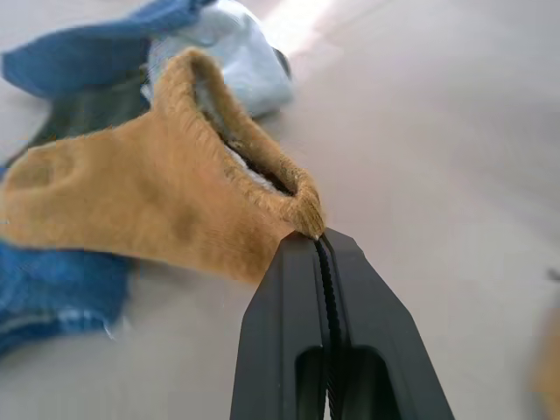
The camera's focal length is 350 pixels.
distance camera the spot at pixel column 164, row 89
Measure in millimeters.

That's 111 mm.

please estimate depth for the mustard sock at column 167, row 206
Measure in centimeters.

Roughly 13.0 cm.

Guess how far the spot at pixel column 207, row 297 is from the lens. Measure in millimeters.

I'd estimate 153 mm.

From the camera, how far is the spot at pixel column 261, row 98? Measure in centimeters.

Around 20.2 cm.

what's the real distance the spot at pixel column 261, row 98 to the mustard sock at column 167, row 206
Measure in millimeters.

roughly 101 mm

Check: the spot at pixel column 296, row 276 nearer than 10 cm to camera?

Yes

